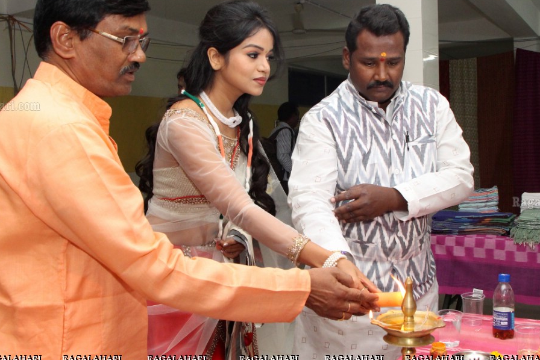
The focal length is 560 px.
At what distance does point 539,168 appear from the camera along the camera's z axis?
5915 mm

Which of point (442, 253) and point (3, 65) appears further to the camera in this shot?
point (3, 65)

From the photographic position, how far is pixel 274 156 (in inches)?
213

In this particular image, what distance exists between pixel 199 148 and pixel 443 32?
27.3 ft

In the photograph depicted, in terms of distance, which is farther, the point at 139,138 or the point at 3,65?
the point at 139,138

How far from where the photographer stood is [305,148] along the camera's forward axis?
6.28 ft

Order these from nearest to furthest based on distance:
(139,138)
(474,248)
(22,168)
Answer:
(22,168)
(474,248)
(139,138)

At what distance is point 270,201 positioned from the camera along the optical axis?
203cm

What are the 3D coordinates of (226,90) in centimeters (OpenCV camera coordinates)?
(-14, -29, 183)

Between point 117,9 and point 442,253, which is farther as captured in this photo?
point 442,253

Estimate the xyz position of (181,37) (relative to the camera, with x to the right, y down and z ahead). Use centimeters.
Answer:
(-139, -227, 907)

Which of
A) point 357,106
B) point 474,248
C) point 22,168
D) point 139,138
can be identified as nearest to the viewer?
point 22,168

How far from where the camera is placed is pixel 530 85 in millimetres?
5975

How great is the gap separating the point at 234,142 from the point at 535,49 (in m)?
7.11

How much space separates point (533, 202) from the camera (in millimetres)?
3773

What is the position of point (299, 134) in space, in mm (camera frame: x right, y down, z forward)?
(106, -163, 2018)

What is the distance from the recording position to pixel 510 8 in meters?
6.30

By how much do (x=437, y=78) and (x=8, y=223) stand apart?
12.2 feet

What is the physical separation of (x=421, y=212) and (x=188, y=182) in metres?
0.75

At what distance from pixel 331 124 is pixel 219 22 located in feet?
1.65

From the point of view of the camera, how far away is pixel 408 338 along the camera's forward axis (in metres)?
1.11

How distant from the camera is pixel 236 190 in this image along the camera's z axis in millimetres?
1668

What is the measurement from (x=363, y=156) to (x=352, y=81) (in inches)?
11.7
